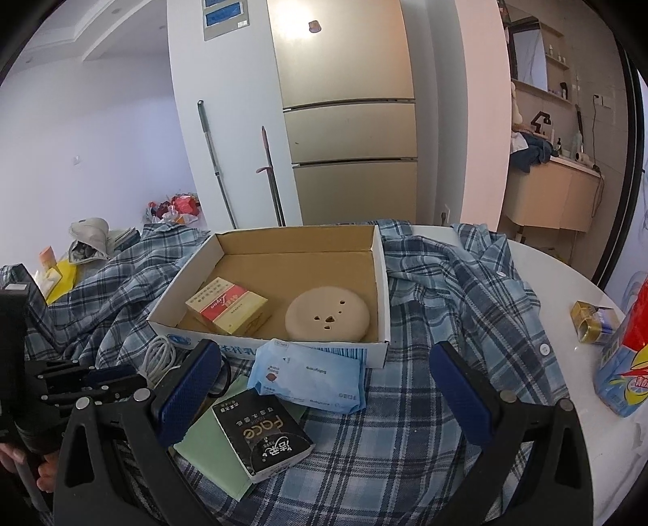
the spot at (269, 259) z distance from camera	34.5 centimetres
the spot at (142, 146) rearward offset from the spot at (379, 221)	170.5 centimetres
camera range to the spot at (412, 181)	93.0 centimetres
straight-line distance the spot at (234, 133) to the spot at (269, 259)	143.5 centimetres
